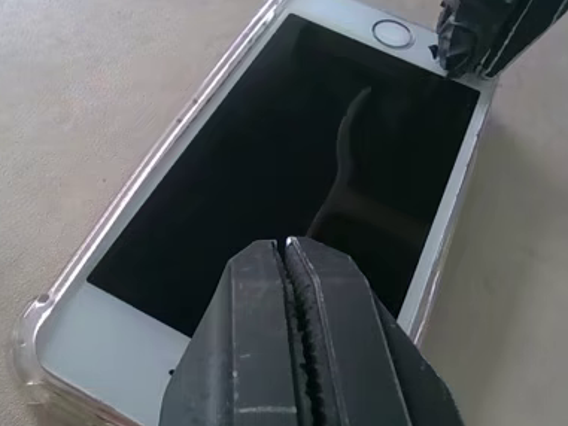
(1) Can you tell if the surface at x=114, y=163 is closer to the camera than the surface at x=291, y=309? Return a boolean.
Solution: false
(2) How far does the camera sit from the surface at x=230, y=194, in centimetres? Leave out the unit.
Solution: 12
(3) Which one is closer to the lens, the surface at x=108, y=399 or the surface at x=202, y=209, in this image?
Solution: surface at x=108, y=399
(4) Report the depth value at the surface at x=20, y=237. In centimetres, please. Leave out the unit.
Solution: 11
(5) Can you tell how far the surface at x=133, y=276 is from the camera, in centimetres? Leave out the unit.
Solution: 11
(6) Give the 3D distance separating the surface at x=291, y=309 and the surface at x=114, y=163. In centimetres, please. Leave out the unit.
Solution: 7
